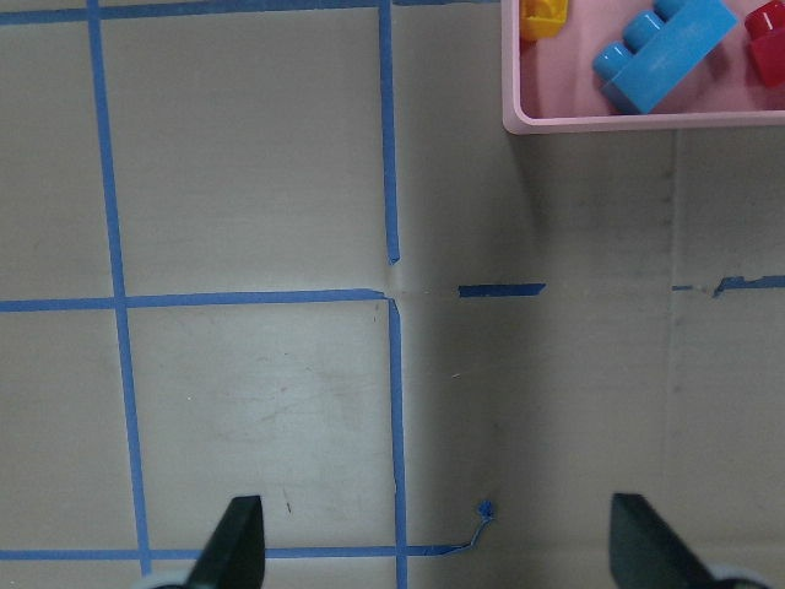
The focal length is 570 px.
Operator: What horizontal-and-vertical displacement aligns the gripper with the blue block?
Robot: right: 0.190 m; up: 0.218 m
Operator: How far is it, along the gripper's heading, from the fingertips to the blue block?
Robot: 0.292 m
